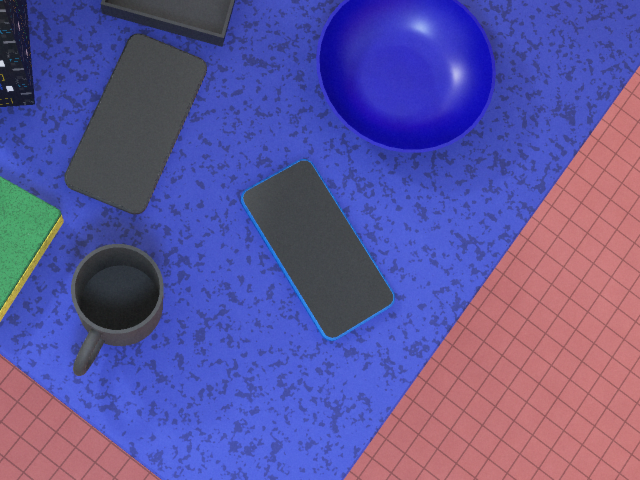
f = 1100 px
### How far from the camera would you say the mug at (x=115, y=299) is? Give it in cm.
94.1

### Give the 3D distance separating the mug at (x=115, y=299) and the phone at (x=136, y=124). Give it in cm.
15.8

### How far does the point at (x=50, y=415) lie from the point of view of this shot? Give it in cm.
170.1

### Give me the range from the camera to the phone at (x=136, y=124). Give it in cm.
97.4

### Please give distance of the point at (x=397, y=90) from the point at (x=277, y=409). Give it in cm.
31.5

### i need the depth for the point at (x=397, y=90)
Give it in cm.
102.2

### Say whether the point at (x=270, y=227) sits closer to the lens than the point at (x=494, y=316) does. True or false?
True

